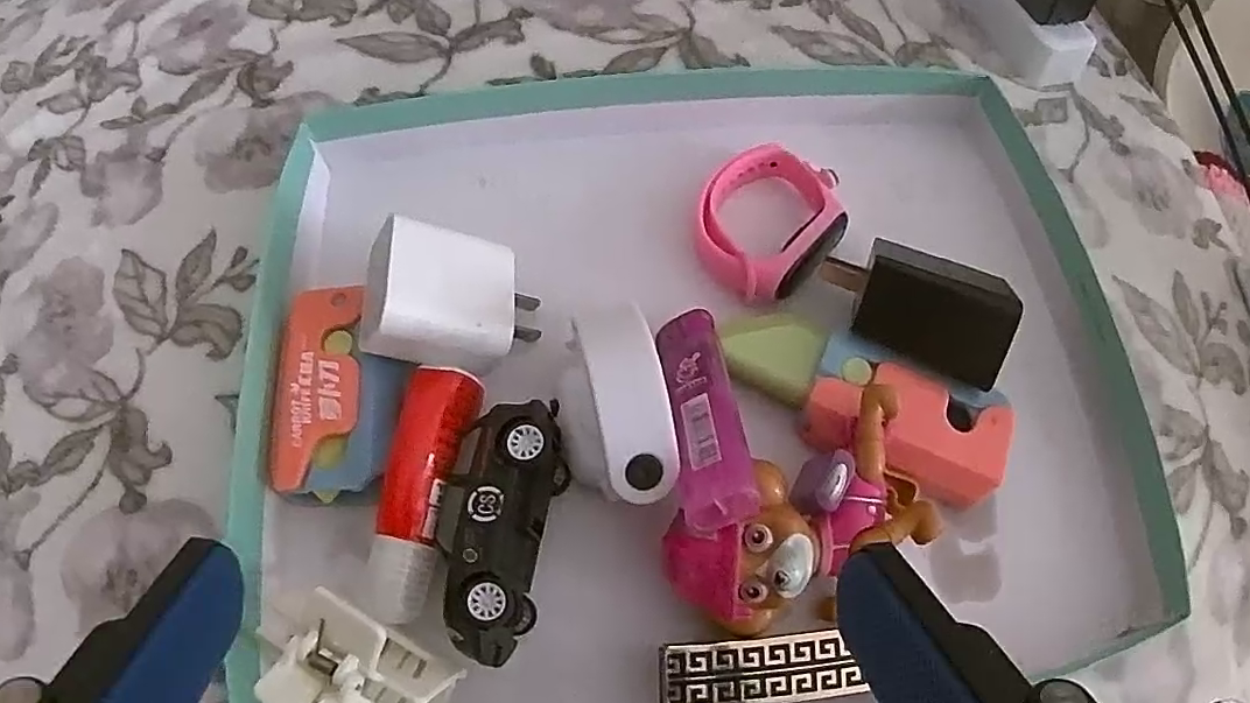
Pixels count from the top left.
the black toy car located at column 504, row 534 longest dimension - 71 mm
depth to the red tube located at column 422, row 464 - 199 mm
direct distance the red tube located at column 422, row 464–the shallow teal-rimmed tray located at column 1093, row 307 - 239 mm
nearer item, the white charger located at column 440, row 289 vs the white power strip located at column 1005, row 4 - the white charger
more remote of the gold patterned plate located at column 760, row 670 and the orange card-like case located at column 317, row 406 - the orange card-like case
